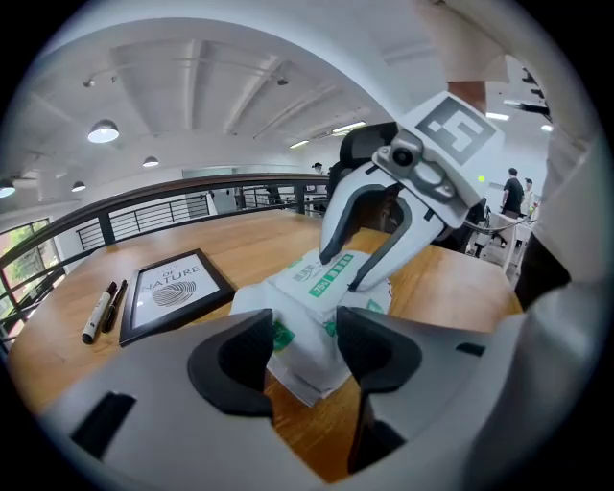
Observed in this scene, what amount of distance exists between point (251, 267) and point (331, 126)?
558.6 cm

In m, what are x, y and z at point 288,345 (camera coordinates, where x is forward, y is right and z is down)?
(0.088, -0.011, 0.074)

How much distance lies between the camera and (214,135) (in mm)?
3916

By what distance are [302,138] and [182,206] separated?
5.125 m

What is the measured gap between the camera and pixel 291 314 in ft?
0.366

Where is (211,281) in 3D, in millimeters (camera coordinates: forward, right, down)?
(186, -136, 59)

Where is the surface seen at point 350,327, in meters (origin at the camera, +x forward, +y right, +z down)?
(0.074, 0.027, 0.050)

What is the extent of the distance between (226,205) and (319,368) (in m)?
5.994

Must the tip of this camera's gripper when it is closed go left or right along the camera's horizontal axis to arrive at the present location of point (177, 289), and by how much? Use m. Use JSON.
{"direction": "left", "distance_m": 0.192}

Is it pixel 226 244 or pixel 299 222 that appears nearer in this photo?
pixel 226 244

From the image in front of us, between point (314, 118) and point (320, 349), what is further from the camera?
point (314, 118)

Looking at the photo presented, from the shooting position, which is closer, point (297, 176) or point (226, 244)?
point (226, 244)

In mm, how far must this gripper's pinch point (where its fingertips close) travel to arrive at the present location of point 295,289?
21

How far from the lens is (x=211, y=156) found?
4.157 metres

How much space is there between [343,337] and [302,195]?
1.121 m

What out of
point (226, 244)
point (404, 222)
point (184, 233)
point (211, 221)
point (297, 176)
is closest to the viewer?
point (404, 222)

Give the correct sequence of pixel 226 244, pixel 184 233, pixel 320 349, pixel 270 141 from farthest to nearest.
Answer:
pixel 270 141 → pixel 184 233 → pixel 226 244 → pixel 320 349

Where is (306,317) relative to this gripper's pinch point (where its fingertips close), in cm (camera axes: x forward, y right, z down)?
(0.0, -0.6, 1.0)

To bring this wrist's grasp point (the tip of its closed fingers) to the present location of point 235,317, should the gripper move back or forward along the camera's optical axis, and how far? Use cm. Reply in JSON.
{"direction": "back", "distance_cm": 3.9}

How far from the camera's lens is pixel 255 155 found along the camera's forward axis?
4.998 meters

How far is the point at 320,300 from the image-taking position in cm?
10.9

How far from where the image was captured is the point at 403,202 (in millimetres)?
110

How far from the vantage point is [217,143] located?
408.8 cm

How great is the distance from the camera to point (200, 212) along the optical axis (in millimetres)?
4499

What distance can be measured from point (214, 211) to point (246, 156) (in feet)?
7.844

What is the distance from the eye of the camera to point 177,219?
387.8 centimetres
